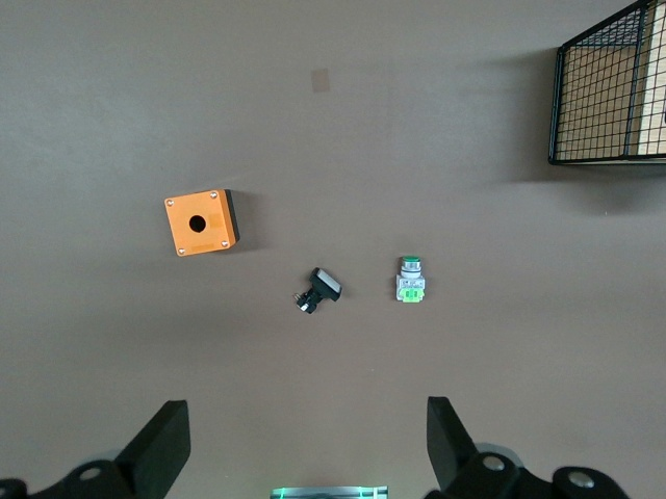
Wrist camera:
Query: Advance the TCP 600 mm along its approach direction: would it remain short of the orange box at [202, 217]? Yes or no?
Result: no
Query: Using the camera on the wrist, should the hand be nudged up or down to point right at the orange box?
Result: up
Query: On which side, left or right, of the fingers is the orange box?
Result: left
